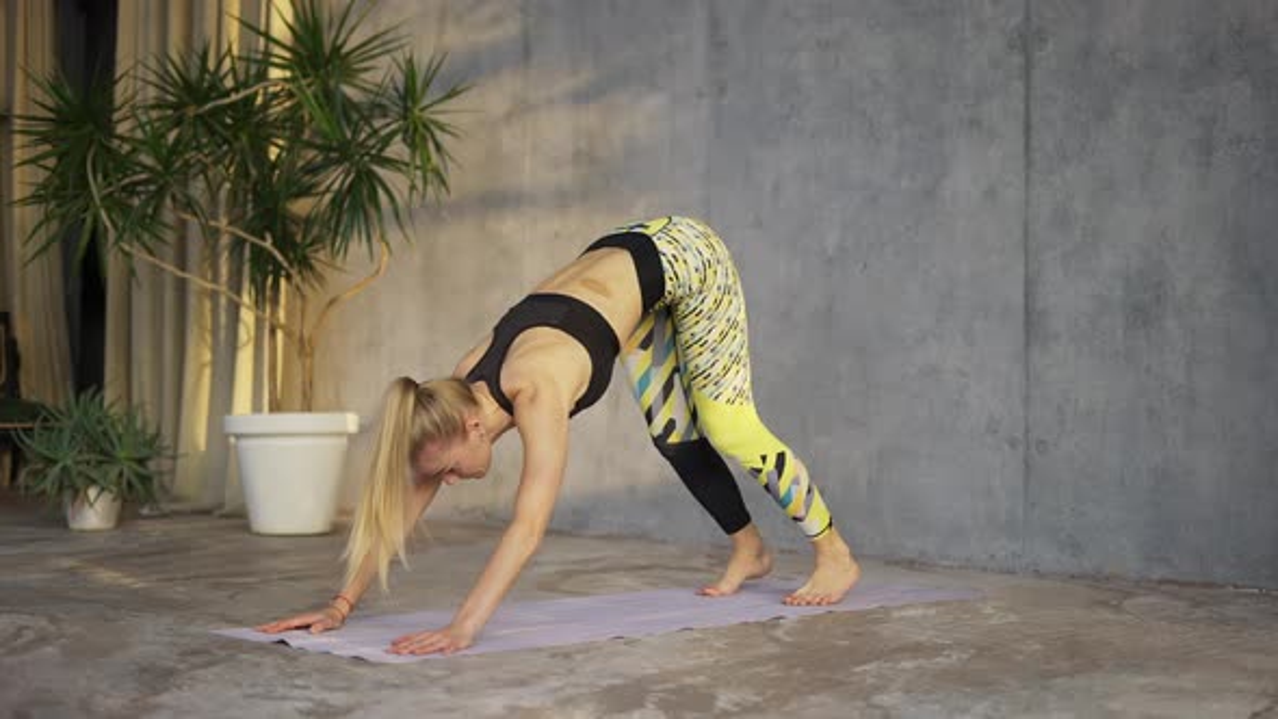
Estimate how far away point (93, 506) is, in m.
5.02
